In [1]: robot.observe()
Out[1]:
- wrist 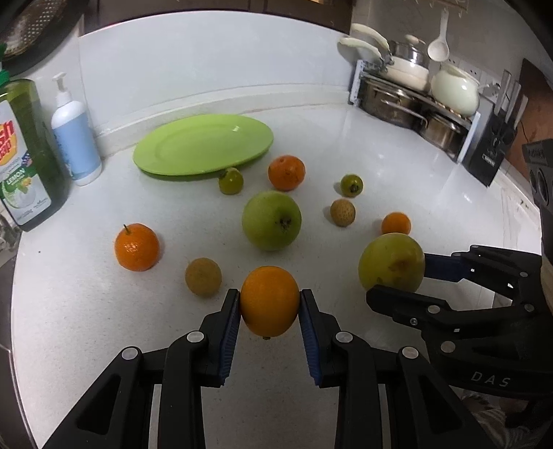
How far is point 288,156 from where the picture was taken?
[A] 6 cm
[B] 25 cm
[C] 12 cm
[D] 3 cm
[B] 25 cm
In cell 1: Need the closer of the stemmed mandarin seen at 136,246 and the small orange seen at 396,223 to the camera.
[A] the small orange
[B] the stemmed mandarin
[B] the stemmed mandarin
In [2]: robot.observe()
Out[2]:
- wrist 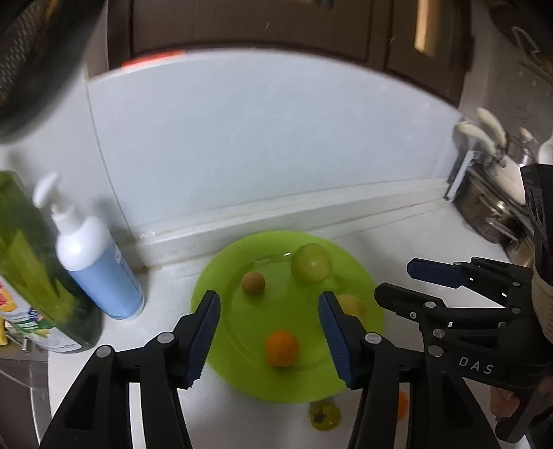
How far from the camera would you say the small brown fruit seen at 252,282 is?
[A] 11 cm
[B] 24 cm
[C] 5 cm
[B] 24 cm
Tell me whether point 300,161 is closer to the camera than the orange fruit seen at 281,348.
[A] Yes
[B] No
[B] No
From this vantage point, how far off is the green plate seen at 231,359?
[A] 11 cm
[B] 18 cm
[B] 18 cm
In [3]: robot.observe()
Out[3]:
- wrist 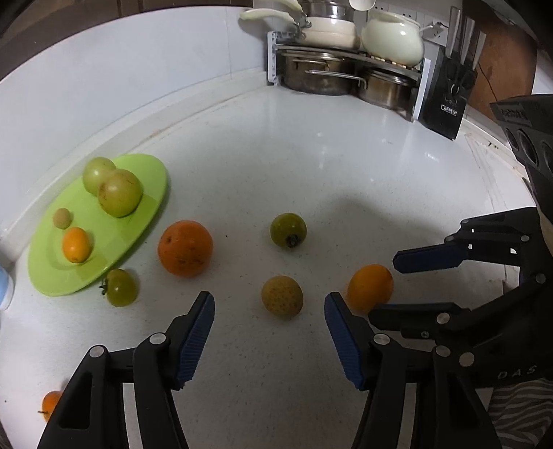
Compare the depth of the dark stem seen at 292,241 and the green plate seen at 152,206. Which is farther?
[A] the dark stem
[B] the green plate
[B] the green plate
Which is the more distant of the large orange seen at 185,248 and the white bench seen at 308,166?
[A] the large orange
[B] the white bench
[B] the white bench
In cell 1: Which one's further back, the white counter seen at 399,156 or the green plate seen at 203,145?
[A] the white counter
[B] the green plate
[A] the white counter
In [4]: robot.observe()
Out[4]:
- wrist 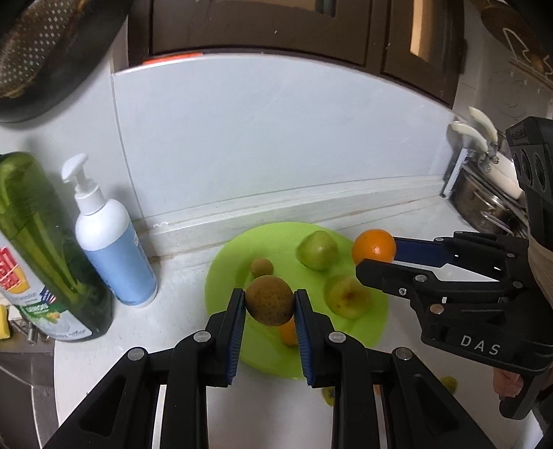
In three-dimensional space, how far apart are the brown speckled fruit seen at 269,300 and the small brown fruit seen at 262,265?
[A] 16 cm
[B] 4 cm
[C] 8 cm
[A] 16 cm
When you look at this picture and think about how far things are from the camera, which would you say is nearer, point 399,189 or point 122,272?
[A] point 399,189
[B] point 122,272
[B] point 122,272
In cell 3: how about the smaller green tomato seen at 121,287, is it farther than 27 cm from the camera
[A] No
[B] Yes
[A] No
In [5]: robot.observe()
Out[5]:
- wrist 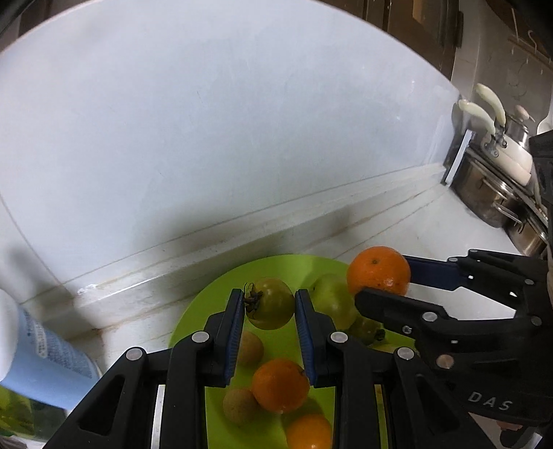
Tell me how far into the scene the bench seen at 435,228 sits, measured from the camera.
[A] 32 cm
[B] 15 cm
[A] 32 cm
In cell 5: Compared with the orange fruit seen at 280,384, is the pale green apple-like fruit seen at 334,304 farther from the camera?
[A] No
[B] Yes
[B] Yes
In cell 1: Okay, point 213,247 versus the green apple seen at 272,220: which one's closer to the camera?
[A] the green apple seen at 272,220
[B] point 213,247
[A] the green apple seen at 272,220
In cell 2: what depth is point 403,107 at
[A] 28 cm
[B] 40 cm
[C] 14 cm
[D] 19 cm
[A] 28 cm
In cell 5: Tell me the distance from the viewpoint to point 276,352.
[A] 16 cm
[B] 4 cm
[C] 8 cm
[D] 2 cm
[A] 16 cm
